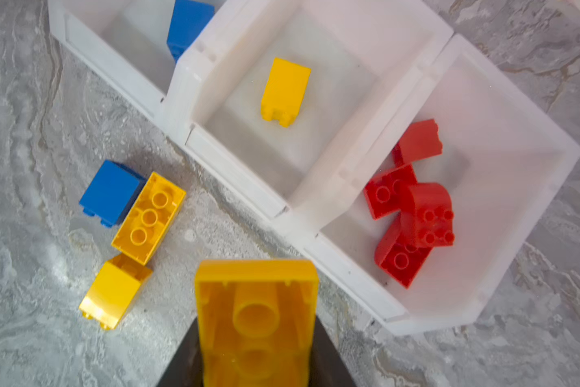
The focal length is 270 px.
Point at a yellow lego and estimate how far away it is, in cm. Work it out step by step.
Position in the image: (255, 296)
Edge pixels: (200, 342), (311, 342)
Apparent size = 311 - 200 = 111 px
Physical size: about 3.1 cm
Distance = focal length * physical size / apparent size = 270 * 3.1 / 111 = 7.5 cm
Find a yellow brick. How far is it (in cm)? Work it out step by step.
Position in the image: (122, 276)
Edge pixels: (95, 278), (131, 302)
Apparent size = sqrt((131 - 95)^2 + (302 - 278)^2) = 43 px
Physical size: about 3.2 cm
Distance = focal length * physical size / apparent size = 270 * 3.2 / 43 = 20.1 cm
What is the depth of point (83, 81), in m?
0.248
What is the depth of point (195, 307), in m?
0.244
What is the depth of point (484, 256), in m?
0.193
